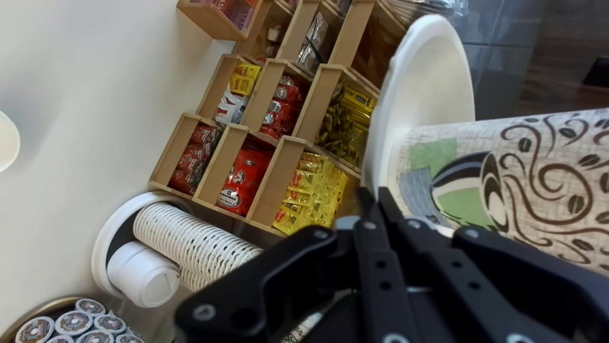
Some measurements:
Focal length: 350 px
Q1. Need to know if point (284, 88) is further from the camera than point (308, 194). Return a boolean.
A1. True

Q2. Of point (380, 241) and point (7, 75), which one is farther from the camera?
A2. Point (7, 75)

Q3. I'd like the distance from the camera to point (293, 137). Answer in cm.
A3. Approx. 59.8 cm

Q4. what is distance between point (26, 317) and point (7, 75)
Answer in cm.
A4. Approx. 38.0 cm

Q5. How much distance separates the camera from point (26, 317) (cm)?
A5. Approx. 56.5 cm

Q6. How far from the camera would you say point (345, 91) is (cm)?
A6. Approx. 65.3 cm

